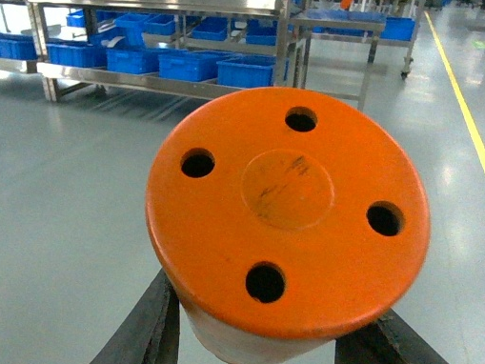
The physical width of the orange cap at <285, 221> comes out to 4.8 cm.
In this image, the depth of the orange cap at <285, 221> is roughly 6.2 cm.
